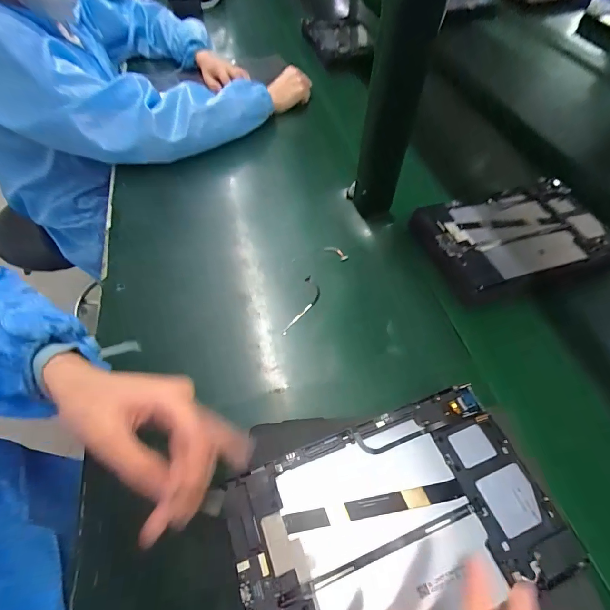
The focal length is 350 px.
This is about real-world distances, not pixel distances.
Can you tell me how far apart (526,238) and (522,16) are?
39.14 inches

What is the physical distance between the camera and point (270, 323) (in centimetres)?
39.2

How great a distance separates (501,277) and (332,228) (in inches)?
8.70

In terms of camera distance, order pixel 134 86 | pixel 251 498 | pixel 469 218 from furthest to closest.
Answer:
1. pixel 134 86
2. pixel 469 218
3. pixel 251 498

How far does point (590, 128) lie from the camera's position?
1.038m

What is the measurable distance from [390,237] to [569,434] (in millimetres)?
314

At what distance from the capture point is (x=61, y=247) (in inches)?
27.83

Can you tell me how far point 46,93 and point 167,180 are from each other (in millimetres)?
182

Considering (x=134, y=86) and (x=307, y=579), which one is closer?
(x=307, y=579)

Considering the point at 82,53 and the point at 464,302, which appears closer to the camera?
the point at 464,302

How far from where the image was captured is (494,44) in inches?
42.42

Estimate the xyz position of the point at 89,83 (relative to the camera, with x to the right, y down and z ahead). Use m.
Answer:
(-0.321, -0.329, 0.513)

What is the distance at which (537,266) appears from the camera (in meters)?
0.421

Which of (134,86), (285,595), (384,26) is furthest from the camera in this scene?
(134,86)

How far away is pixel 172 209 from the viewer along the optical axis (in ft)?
1.926

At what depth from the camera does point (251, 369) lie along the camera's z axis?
36.6 cm

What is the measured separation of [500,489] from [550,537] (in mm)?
42

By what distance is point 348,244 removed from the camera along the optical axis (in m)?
0.466

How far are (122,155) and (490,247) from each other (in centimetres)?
55.2

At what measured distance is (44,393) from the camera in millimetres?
249

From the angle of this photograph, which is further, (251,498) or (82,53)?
(82,53)

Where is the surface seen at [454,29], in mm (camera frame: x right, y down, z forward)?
(447, -822, 1032)

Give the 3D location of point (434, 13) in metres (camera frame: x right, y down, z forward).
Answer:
(0.116, -0.260, 0.308)
